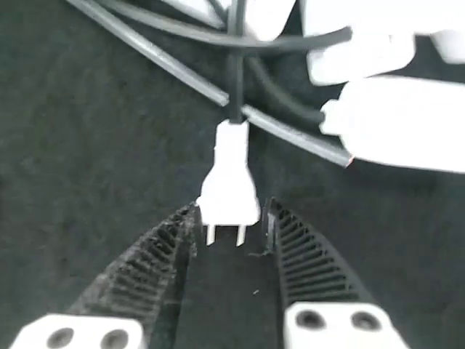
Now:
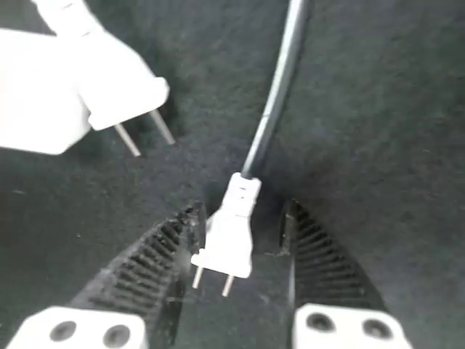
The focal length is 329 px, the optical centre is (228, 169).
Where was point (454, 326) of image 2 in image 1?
out of view
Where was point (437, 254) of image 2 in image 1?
[230, 331]
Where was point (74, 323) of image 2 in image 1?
on the gripper
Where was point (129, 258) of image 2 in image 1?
on the gripper
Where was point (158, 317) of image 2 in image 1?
on the gripper
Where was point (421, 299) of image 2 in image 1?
out of view
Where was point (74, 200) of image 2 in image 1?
out of view
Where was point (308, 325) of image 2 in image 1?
on the gripper
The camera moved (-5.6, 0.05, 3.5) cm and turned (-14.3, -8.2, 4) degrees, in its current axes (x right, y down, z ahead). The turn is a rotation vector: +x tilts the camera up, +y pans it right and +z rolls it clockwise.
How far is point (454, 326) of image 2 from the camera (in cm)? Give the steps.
Match in image 1: out of view, so can't triangulate
Estimated depth ≈ 15.3 cm
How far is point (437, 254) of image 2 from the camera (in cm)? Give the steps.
Match in image 1: (230, 331)
Lens distortion: small
With the camera's turn undone = (230, 331) rotated by (14.3, 8.2, -4) degrees = (283, 238)
Shift in x = 283 - 437 = -154 px
Pixels from centre = 283 - 228 = 55 px
Depth = (focal length * move right - pixels from centre * move ahead) / shift = (329 * (-5.6) - 55 * 3.5) / (-154) = (-1842.4 - 192.5) / (-154) = -2034.9 / (-154) = 13.2 cm
